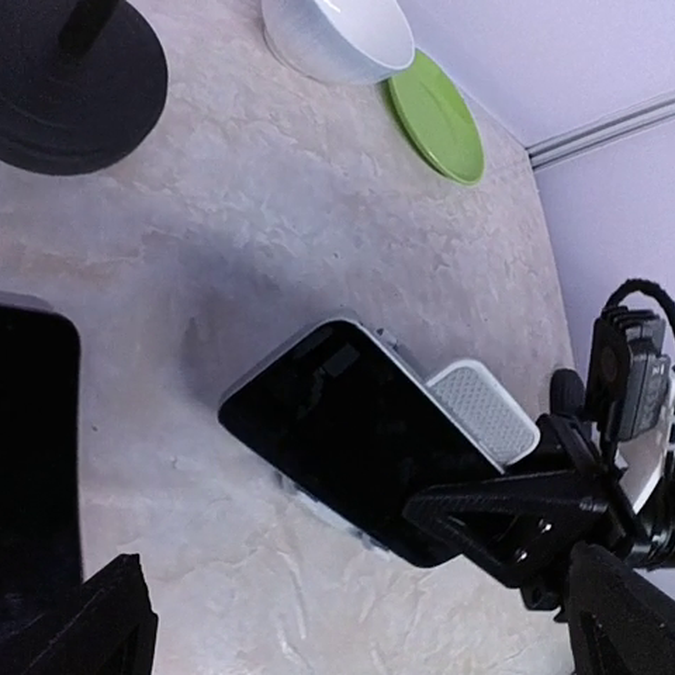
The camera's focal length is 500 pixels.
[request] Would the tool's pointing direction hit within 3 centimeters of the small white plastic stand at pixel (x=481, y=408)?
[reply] nope
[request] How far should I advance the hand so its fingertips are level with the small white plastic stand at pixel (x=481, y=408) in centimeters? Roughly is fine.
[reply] Still 10 centimeters.
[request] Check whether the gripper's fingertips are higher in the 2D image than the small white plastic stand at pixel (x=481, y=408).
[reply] Nope.
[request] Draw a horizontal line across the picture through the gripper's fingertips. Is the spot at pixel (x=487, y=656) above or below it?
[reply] In the picture, the spot at pixel (x=487, y=656) is below the gripper's fingertips.
